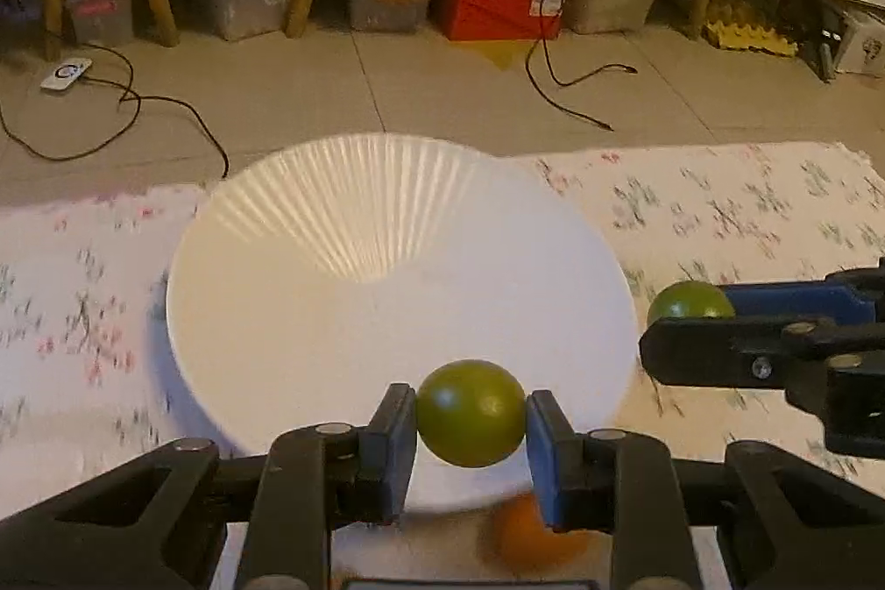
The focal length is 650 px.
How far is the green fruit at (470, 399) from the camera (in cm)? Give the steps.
Real size ≈ 2.6 cm
Edges: (470, 359), (470, 467)
Apparent size = 467 - 359 = 108 px
Depth = focal length * real size / apparent size = 650 * 2.6 / 108 = 15.6 cm
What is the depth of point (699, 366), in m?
0.160
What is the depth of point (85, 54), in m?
0.969
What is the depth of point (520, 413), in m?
0.148
